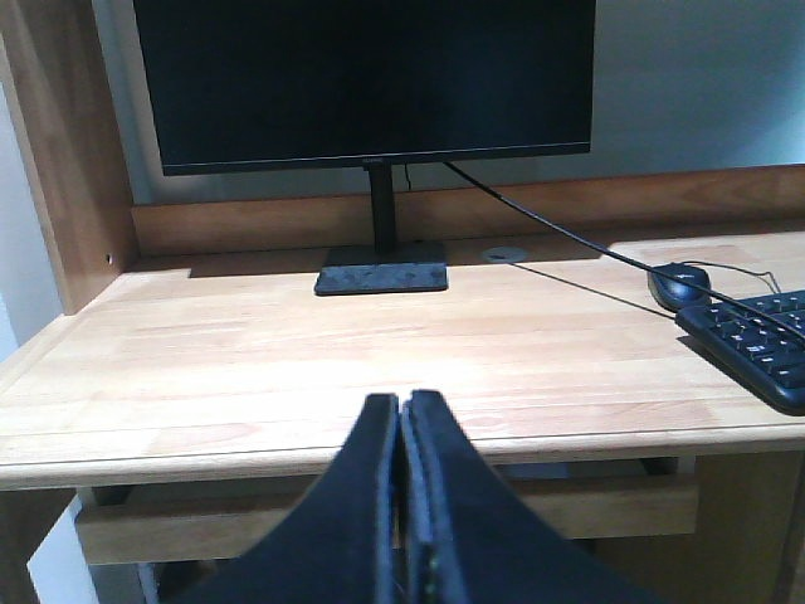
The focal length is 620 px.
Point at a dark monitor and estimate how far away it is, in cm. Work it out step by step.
Pixel: (364, 77)
Opposite edges: (159, 140), (589, 140)
Apparent span = 589 - 159 = 430 px
Actual span ~ 53.6 cm
Distance = focal length * actual span / apparent span = 620 * 53.6 / 430 = 77.3 cm
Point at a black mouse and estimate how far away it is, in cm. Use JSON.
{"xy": [677, 285], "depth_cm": 71.1}
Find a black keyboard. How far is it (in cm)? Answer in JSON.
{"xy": [755, 351], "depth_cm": 54.8}
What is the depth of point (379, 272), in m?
0.849
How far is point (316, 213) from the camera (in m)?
0.975
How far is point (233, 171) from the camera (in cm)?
80.3
